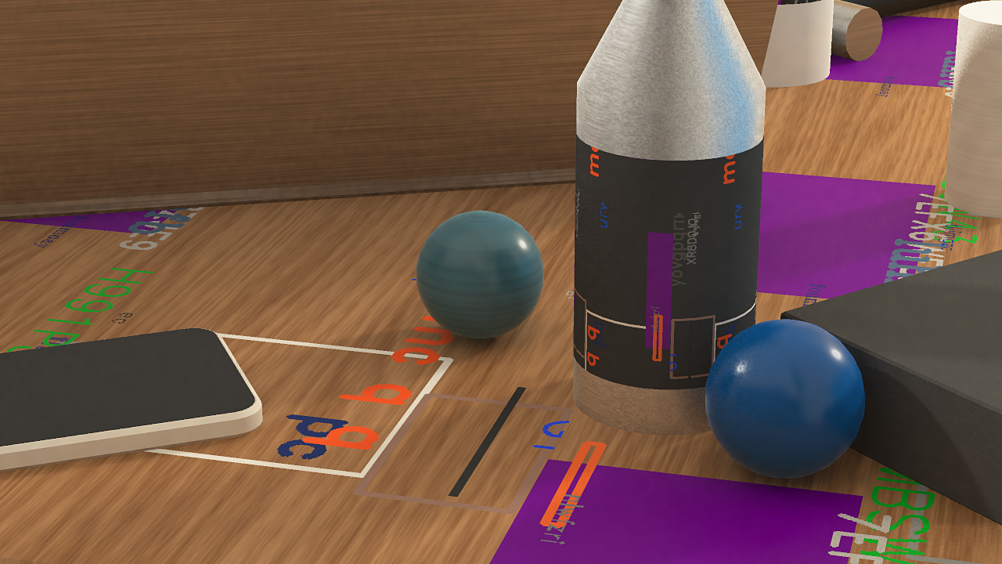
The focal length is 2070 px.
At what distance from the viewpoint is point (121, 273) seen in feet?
2.474

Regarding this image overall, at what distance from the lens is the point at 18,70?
0.757 m

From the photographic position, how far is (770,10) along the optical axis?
80.1cm

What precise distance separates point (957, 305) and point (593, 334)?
0.112 metres

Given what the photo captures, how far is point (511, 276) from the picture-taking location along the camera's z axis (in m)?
0.674

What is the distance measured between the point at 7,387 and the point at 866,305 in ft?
0.870

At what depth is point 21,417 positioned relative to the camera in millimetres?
619

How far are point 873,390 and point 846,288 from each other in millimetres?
140

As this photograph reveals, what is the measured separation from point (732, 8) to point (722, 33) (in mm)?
203

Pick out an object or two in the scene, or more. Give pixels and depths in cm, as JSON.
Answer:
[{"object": "ball", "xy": [784, 399], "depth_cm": 57.3}]

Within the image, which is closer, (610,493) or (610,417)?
(610,493)

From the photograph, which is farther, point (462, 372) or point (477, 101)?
point (477, 101)

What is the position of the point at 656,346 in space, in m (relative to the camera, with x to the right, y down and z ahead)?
(0.046, 0.019, 0.616)

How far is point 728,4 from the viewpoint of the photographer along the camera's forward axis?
2.607 ft

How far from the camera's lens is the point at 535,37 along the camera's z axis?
31.09 inches

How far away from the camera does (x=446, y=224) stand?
0.685m

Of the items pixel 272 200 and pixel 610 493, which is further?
pixel 272 200

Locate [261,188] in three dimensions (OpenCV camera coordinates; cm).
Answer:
(-9.5, -3.7, 82.2)
